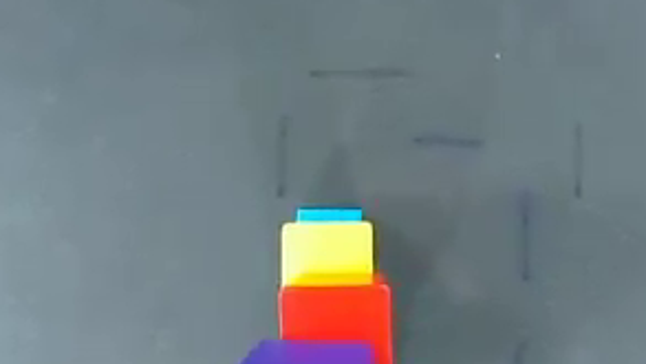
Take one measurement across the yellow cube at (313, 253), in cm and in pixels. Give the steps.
Real size ≈ 2.9 cm
Edges: (282, 255), (370, 252)
Size in the image = sqrt((370 - 282)^2 + (255 - 252)^2) = 88 px
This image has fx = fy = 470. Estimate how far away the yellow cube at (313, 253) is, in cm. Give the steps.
Depth = focal length * real size / size in the image = 470 * 2.9 / 88 = 15.5 cm
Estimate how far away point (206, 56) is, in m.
0.245
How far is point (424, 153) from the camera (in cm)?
23.5
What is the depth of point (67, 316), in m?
0.256
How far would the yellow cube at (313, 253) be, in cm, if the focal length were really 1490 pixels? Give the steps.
Depth = focal length * real size / size in the image = 1490 * 2.9 / 88 = 49.1 cm
